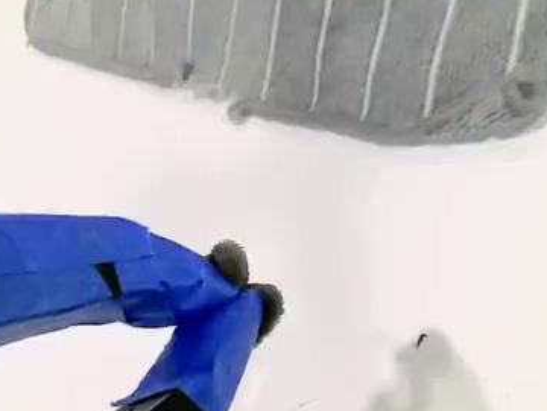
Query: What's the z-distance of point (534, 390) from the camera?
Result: about 0.209 m
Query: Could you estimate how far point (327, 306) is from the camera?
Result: about 0.257 m
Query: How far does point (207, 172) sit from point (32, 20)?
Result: about 0.151 m
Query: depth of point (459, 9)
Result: about 0.219 m
